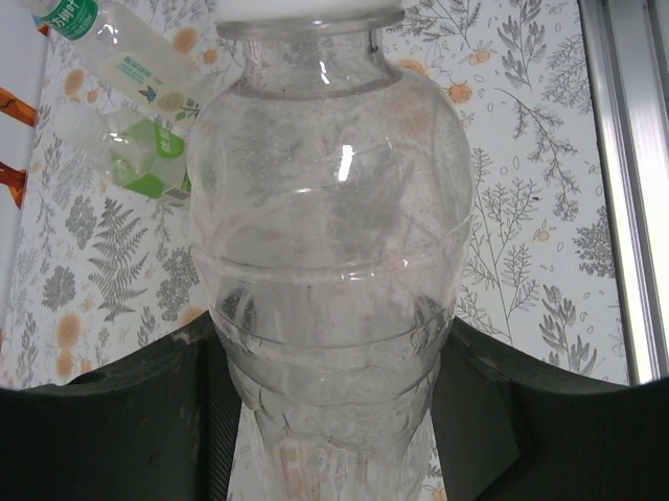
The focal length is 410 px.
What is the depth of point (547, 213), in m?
0.319
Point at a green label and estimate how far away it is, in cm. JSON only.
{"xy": [73, 18], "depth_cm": 33.4}
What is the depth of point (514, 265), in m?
0.322
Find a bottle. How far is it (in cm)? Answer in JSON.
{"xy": [133, 151], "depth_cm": 35.4}
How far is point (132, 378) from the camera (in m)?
0.072
